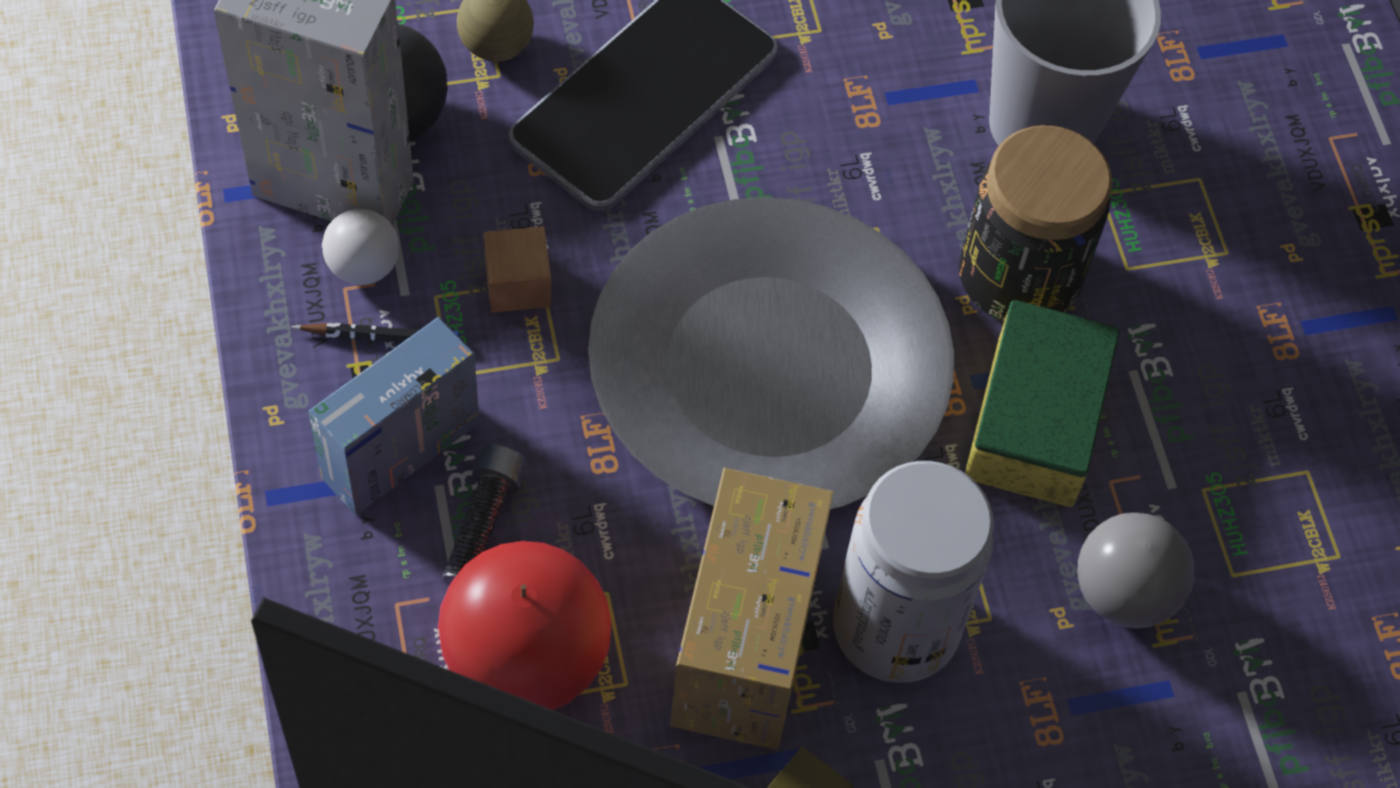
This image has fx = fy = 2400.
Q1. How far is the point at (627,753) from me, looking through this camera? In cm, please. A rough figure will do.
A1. 66 centimetres

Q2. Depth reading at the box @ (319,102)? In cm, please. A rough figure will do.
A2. 119 centimetres

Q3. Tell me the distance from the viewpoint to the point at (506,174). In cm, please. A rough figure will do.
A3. 131 centimetres

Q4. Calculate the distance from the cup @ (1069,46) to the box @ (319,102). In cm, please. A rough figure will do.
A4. 42 centimetres

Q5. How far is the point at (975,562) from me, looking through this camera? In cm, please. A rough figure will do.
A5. 107 centimetres

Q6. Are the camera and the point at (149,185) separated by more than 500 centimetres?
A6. no

